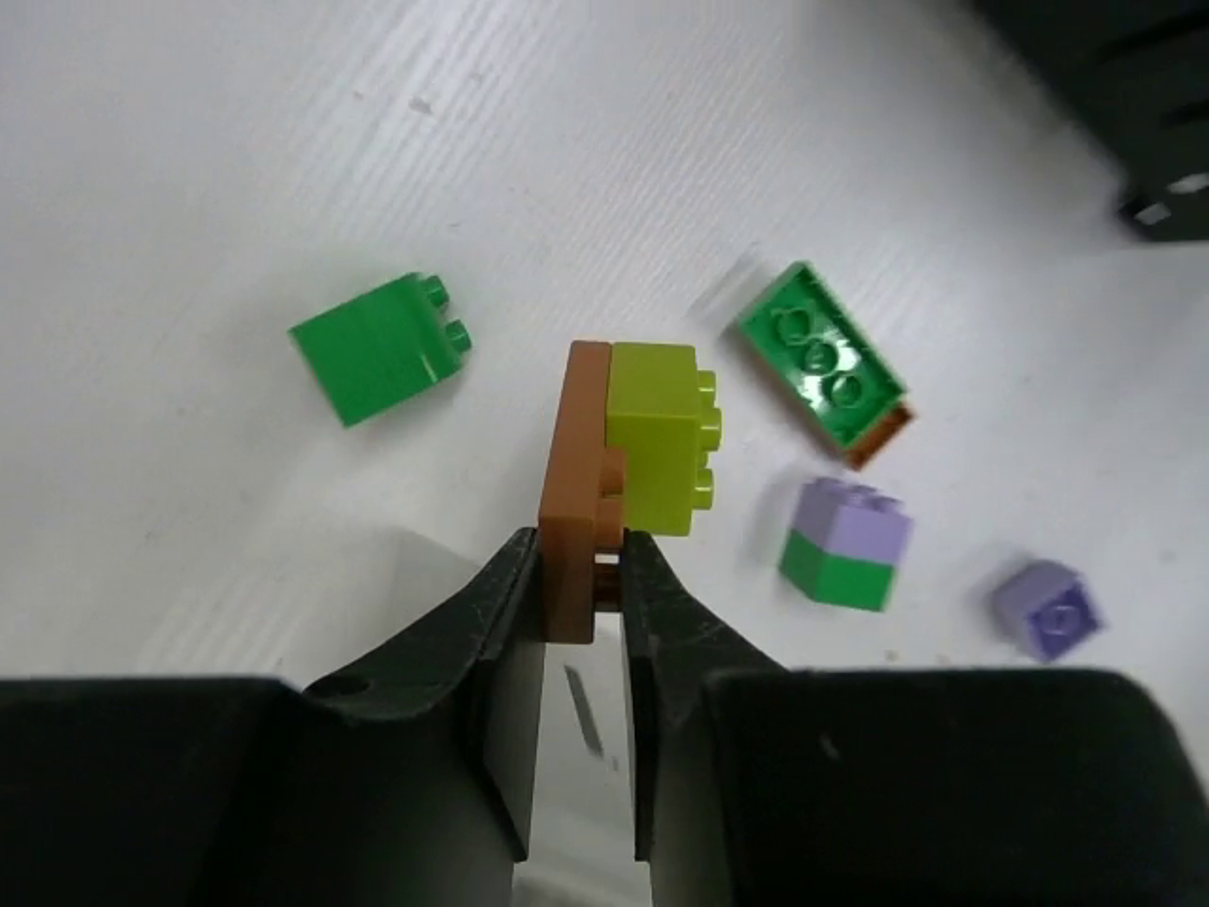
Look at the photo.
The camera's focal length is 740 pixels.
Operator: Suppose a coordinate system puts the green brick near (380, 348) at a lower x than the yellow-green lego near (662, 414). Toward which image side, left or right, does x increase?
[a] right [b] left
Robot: a
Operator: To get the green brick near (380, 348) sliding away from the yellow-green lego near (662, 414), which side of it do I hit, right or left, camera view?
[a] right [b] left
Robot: a
